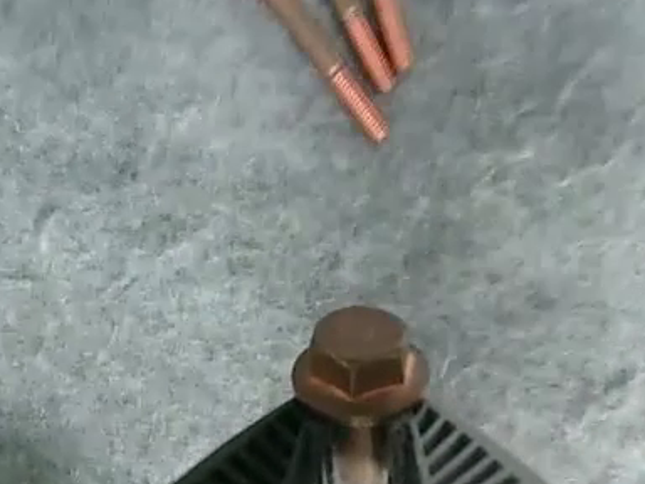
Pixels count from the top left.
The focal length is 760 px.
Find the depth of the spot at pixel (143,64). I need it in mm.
about 270mm
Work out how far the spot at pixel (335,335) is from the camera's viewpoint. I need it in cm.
about 12.3cm
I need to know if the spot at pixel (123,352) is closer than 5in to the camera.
no
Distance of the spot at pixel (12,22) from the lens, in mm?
about 266mm
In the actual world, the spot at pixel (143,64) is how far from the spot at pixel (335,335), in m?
about 0.177m
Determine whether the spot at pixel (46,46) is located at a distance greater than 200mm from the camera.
yes
